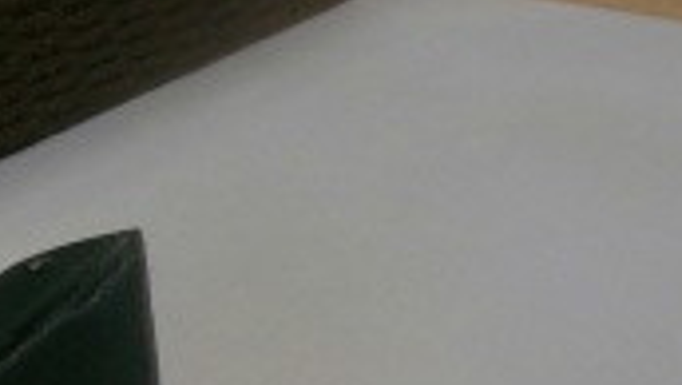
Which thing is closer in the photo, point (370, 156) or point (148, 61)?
point (370, 156)

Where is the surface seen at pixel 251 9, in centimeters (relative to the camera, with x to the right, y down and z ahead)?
(-4.8, -10.3, 50.8)

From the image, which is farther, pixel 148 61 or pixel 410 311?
pixel 148 61

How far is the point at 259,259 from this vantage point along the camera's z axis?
0.33 m

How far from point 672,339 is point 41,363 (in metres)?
0.23

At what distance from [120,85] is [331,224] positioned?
0.17 metres

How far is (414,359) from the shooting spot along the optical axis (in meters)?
0.27

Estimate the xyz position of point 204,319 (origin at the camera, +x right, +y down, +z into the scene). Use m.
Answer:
(-0.045, 0.044, 0.305)

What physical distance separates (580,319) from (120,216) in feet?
0.64

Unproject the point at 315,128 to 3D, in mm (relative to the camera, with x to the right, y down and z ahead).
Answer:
(-10, -30, 414)

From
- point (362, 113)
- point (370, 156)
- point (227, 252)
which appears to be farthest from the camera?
point (362, 113)

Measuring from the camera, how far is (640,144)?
35.8 centimetres

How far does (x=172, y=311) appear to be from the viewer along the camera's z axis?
310 millimetres

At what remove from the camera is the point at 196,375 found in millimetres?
281

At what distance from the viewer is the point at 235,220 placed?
35.6 cm

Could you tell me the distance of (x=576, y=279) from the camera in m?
0.29

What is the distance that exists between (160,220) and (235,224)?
0.109 feet

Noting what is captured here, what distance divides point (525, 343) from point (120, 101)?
0.901 ft

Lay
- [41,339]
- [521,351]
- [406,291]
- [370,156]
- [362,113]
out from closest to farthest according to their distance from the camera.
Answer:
1. [41,339]
2. [521,351]
3. [406,291]
4. [370,156]
5. [362,113]

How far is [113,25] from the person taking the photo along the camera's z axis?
448 millimetres

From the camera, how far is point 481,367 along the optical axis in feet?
0.86

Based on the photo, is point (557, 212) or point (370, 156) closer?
point (557, 212)

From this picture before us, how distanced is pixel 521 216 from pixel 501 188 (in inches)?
0.87
